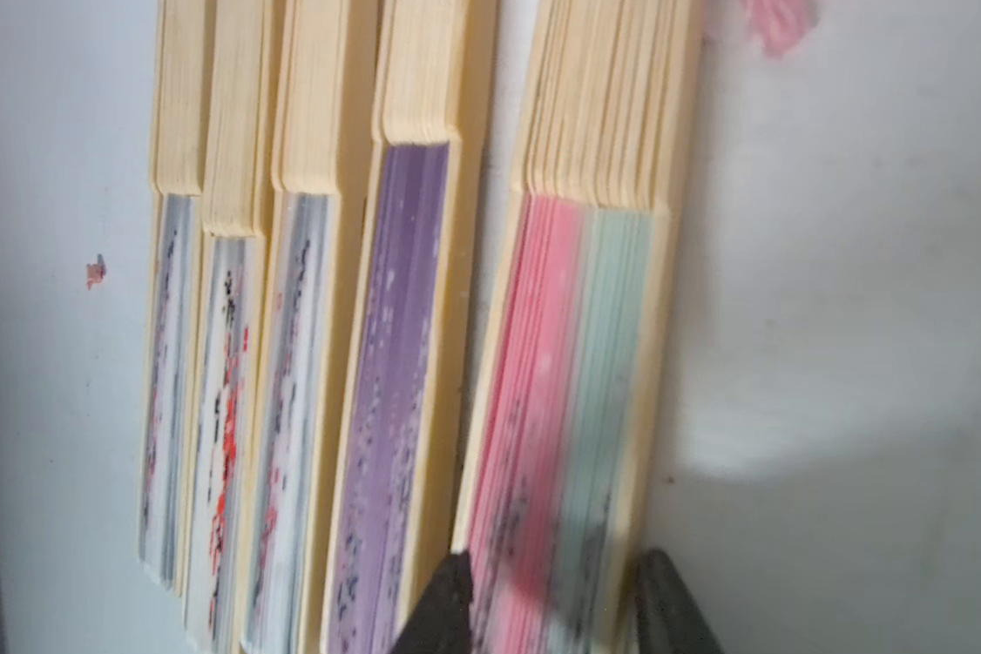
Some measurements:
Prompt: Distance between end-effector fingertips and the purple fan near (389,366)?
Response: 0.051 m

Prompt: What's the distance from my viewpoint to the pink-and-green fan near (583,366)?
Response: 0.097 m

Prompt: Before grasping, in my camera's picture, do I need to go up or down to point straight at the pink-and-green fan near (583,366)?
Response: up

